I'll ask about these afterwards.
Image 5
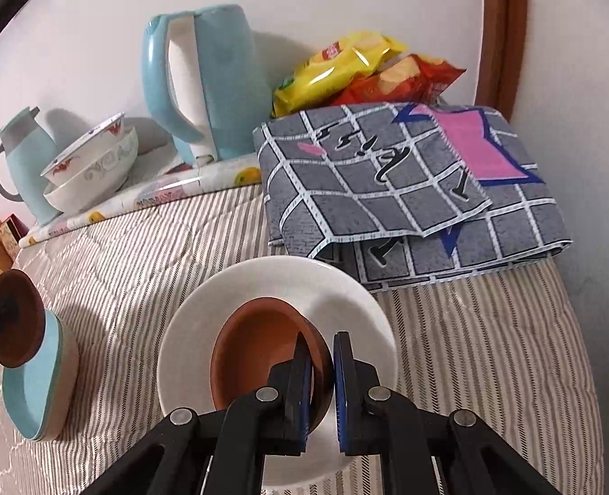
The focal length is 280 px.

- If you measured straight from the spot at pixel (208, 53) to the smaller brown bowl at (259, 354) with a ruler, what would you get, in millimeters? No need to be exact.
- It comes to 295 mm.
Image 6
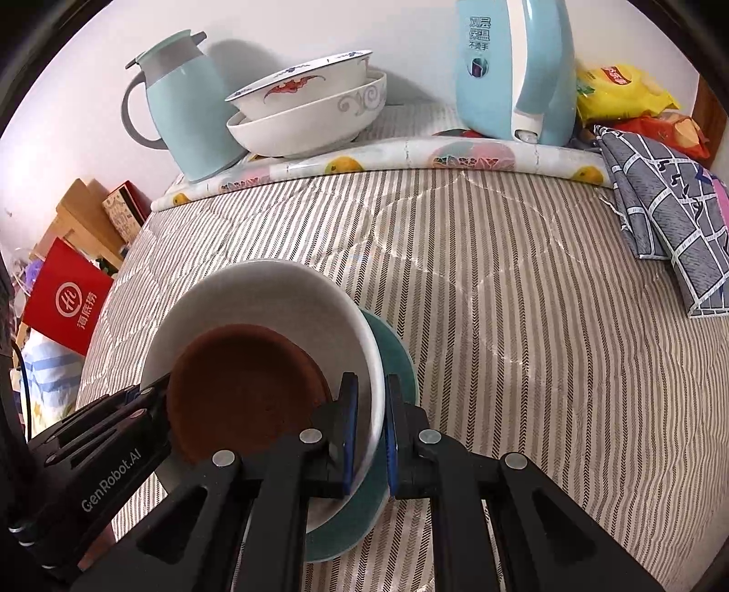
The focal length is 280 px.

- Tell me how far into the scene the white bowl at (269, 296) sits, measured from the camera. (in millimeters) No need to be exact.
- Its depth is about 131 mm.
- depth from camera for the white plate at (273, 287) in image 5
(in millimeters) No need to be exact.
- Maybe 159 mm.
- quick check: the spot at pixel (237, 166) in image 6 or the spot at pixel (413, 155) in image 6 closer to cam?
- The spot at pixel (413, 155) in image 6, I think.
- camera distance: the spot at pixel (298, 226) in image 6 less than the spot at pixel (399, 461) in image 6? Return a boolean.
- false
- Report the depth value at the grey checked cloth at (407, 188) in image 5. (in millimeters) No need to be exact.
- 211 mm from the camera.
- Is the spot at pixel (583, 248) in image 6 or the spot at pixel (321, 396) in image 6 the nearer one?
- That's the spot at pixel (321, 396) in image 6.
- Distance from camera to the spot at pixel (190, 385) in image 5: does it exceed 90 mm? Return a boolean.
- true
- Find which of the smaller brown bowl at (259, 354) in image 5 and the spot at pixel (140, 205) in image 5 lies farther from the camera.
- That would be the spot at pixel (140, 205) in image 5.
